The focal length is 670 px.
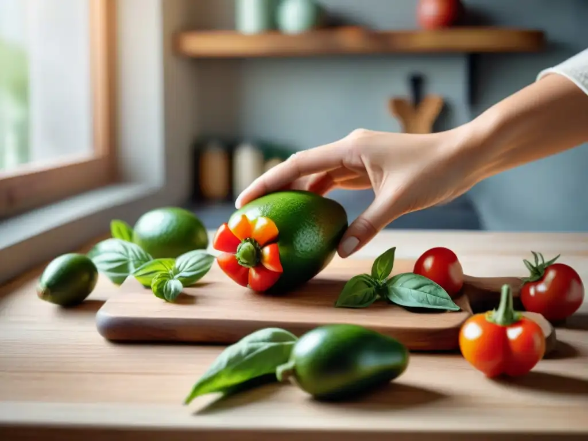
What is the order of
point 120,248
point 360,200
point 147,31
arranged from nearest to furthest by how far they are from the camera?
point 120,248 → point 147,31 → point 360,200

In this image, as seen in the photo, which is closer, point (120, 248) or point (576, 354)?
point (576, 354)

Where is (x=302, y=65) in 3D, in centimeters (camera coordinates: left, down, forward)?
(-4, -64, 277)

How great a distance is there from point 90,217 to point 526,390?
1.06 metres

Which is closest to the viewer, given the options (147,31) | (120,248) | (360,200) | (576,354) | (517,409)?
(517,409)

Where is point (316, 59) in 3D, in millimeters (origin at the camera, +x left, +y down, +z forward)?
(-91, -662, 2758)

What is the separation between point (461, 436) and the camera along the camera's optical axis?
551 millimetres

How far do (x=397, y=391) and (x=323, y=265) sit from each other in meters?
0.31

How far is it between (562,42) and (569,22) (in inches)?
3.1

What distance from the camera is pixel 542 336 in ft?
2.16

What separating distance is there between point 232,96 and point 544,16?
4.25 feet

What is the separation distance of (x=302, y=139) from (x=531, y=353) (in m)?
2.23

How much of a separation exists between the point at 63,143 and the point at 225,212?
69 cm

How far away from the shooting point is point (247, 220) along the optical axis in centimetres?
86

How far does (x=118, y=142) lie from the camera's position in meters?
2.16

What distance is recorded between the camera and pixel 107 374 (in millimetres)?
682

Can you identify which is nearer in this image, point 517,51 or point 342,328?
point 342,328

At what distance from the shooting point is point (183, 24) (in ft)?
8.42

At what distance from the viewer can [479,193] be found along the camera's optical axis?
2.76 m

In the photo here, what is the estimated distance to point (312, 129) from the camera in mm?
2799

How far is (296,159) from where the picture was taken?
1000mm

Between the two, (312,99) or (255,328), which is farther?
(312,99)

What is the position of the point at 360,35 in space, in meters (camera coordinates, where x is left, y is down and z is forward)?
(-0.24, -0.67, 2.41)
